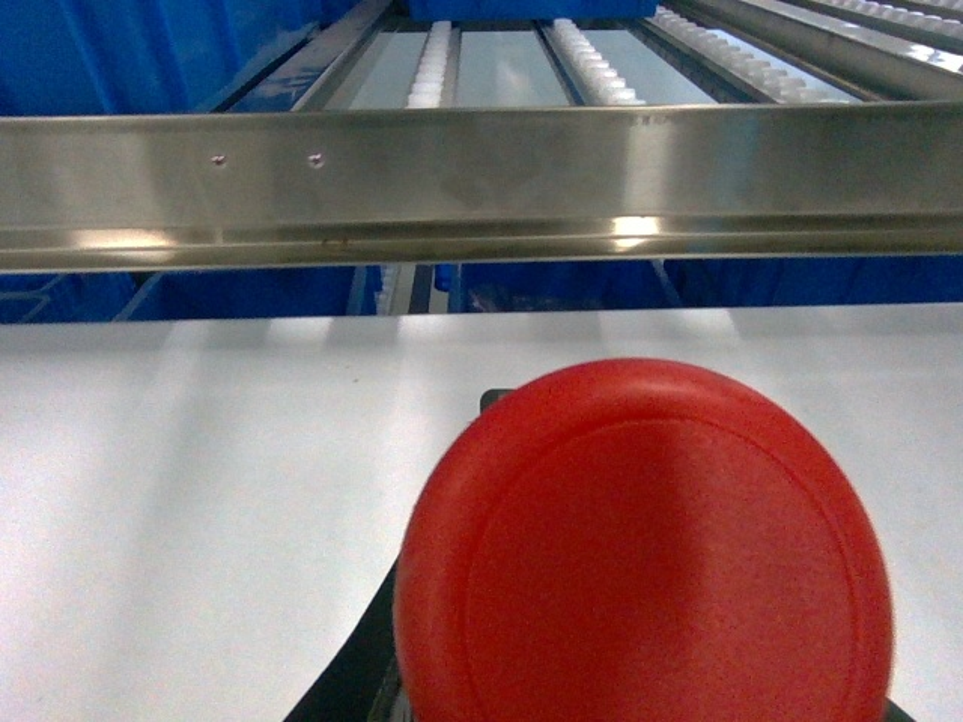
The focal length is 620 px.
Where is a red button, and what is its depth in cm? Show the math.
Location: (647, 558)
Endpoints: (404, 539), (876, 539)
Size in the image = 876 - 404 = 472 px
Physical size ≈ 4.8 cm
Depth = focal length × physical size / size in the image = 620 × 4.8 / 472 = 6.3 cm
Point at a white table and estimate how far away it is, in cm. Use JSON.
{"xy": [197, 498], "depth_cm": 37.7}
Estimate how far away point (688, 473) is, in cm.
6.2
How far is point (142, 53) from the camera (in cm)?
35.6
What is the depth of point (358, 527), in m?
0.36
